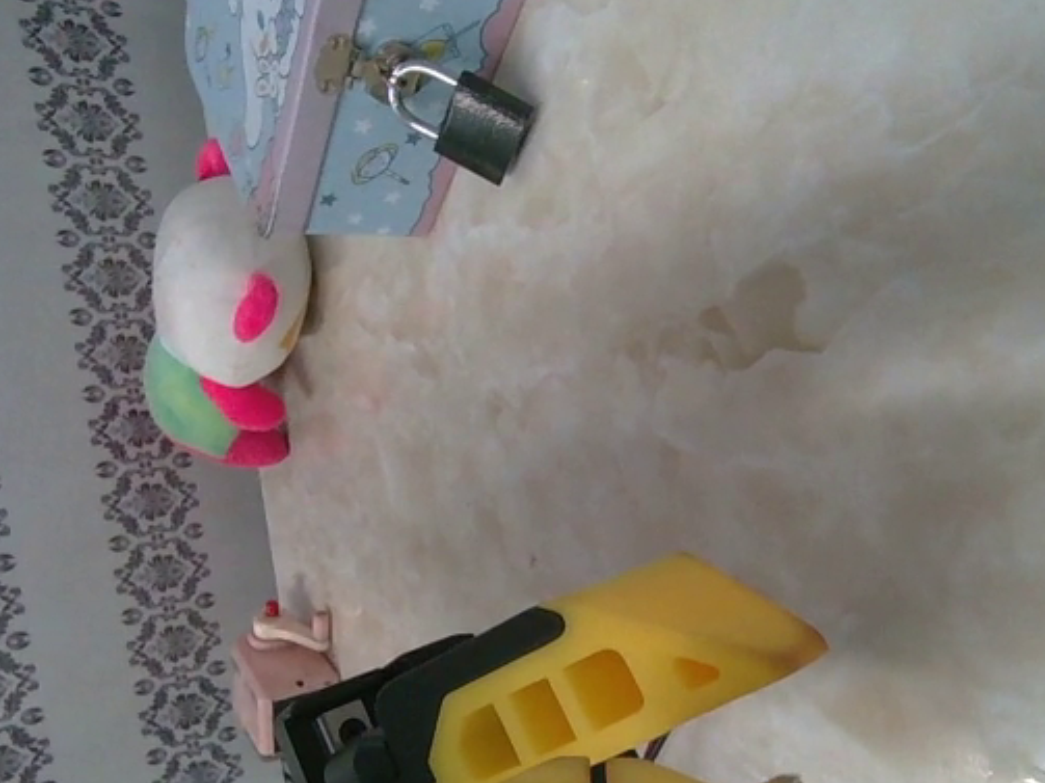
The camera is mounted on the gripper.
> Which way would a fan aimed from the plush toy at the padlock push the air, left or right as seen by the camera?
Right
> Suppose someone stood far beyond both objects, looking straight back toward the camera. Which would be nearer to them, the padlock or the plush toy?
The plush toy
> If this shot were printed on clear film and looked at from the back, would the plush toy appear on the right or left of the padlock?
Right
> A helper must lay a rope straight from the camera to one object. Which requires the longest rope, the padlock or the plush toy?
The plush toy
